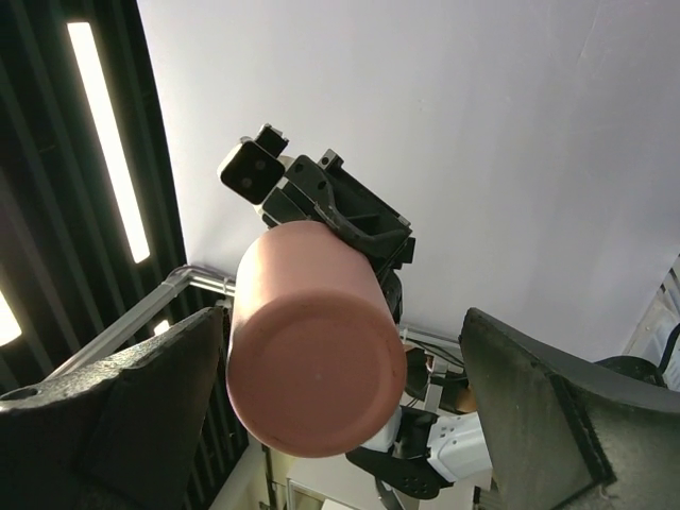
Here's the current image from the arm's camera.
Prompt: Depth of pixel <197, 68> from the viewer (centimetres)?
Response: Its depth is about 71.5 centimetres.

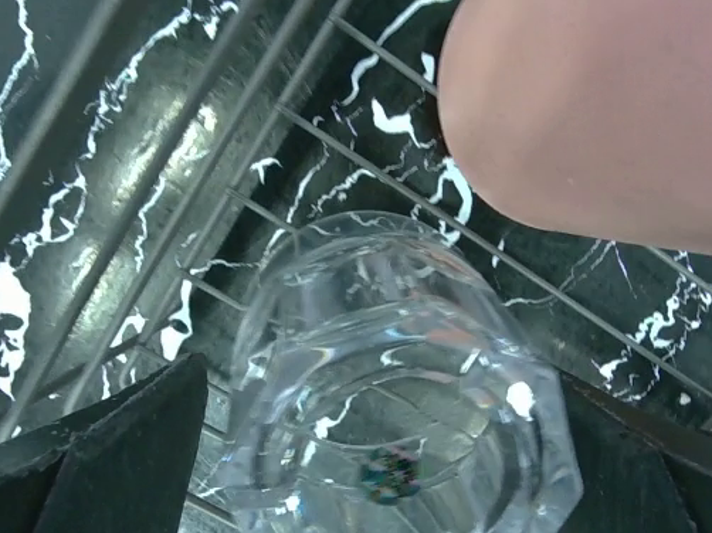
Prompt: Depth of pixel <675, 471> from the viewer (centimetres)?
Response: Its depth is about 7.5 centimetres.

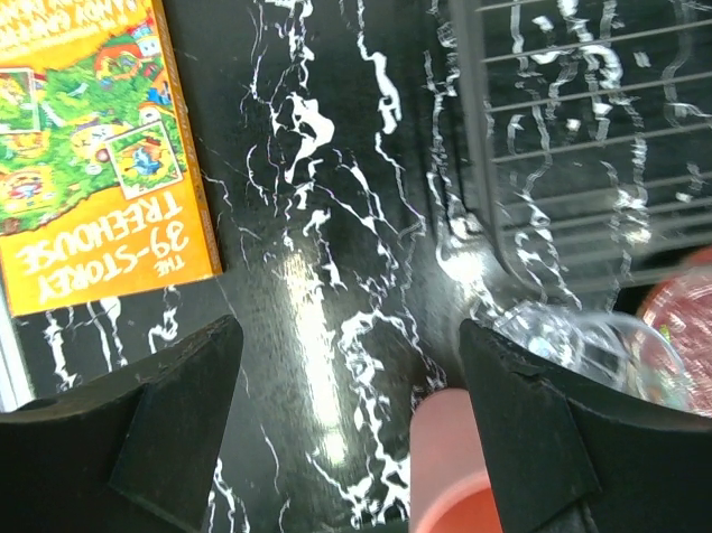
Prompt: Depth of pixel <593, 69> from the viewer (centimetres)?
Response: Its depth is about 28.5 centimetres.

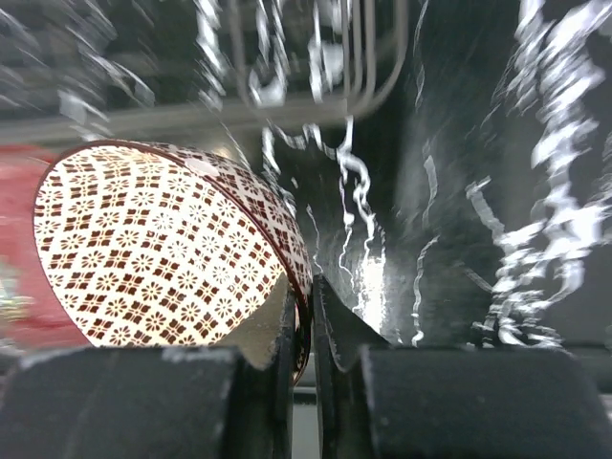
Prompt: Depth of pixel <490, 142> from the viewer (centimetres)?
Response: Its depth is about 23.0 centimetres.

